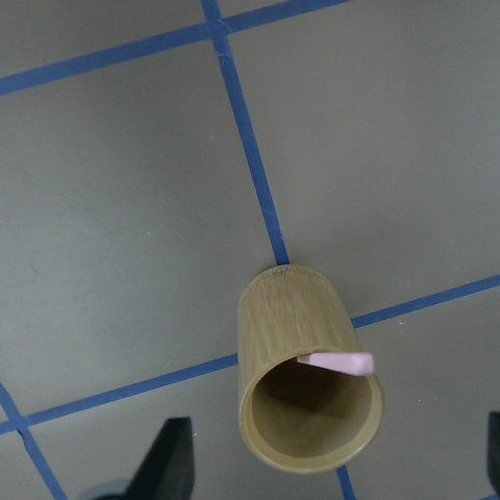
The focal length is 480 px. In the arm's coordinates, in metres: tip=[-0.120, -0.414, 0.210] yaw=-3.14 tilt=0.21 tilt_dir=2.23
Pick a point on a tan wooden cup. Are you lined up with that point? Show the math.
Tan wooden cup: at (306, 417)
Going straight down, the gripper lands at: (279, 249)
Gap right in the image ≈ 0.008 m
Gap up in the image ≈ -0.091 m
Image right, in the arm's axes = (cos(yaw), sin(yaw)) = (cos(-3.14), sin(-3.14)) = (-1.000, -0.002)
Image up, in the arm's axes = (-sin(yaw), cos(yaw)) = (0.002, -1.000)
Move = gap right × image right + gap up × image up = 0.008 × (-1.000, -0.002) + (-0.091) × (0.002, -1.000) = (-0.008, 0.091) m
Goal = tip + move = (-0.120, -0.414) + (-0.008, 0.091) = (-0.128, -0.323) m
Length of the move = √((-0.008)² + 0.091²) = 0.091 m
Lined up (within 0.02 m)? 0.091 ≥ 0.02, so no
